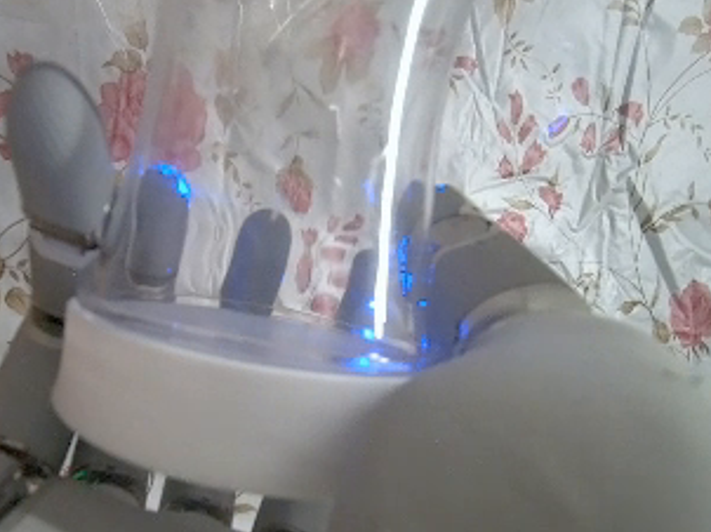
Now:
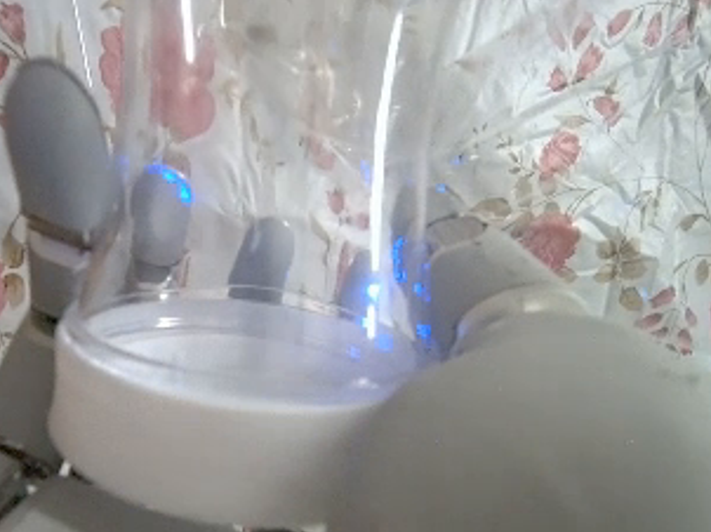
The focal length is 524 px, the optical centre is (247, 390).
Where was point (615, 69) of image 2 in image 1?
[557, 165]
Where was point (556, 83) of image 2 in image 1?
[504, 171]
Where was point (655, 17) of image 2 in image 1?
[590, 126]
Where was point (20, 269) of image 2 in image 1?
[0, 280]
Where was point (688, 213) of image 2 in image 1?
[627, 298]
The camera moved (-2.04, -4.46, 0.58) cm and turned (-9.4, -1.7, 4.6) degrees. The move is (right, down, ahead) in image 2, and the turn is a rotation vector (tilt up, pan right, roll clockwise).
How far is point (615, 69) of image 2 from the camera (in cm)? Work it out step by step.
Match in image 1: (557, 165)
Lens distortion: small, but non-square pixels can throw off triangulation
Estimated depth ≈ 41.1 cm
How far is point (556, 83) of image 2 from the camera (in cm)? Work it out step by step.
Match in image 1: (504, 171)
Lens distortion: small, but non-square pixels can throw off triangulation
Estimated depth ≈ 40.4 cm
